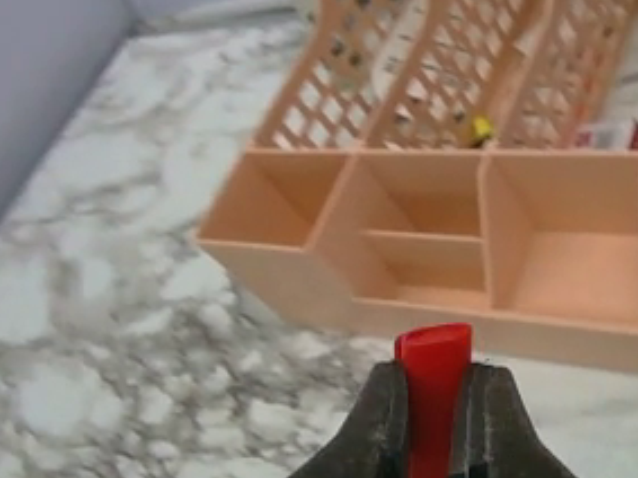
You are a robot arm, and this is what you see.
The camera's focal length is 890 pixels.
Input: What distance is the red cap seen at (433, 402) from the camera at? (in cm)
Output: 13.2
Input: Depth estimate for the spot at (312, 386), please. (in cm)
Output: 50.8
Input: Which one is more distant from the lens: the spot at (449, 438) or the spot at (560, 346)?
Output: spot at (560, 346)
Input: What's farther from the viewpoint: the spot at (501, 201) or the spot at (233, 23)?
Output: spot at (233, 23)
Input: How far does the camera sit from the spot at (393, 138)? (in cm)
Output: 48.6
